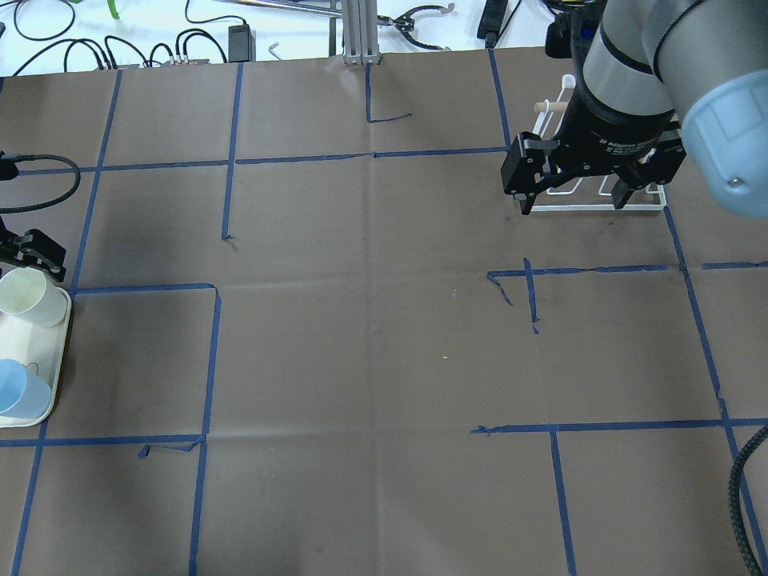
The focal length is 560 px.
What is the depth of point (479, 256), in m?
0.89
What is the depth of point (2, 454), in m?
0.80
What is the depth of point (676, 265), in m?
0.87
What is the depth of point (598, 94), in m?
0.40
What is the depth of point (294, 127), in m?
1.02
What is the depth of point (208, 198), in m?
0.96
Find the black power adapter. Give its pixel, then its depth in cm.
(241, 38), 121.7 cm
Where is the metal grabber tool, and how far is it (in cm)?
(405, 22), 120.6 cm
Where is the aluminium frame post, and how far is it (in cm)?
(361, 46), 103.2 cm
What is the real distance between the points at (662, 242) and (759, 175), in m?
0.69
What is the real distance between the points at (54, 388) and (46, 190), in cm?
38.0
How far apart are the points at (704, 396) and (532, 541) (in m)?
0.32
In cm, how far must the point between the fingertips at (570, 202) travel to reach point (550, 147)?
10.8
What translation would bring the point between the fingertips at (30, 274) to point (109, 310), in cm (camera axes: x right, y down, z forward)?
5.4, 5.4, 12.3
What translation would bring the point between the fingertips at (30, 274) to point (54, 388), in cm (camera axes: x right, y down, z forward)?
0.1, 16.6, 5.8
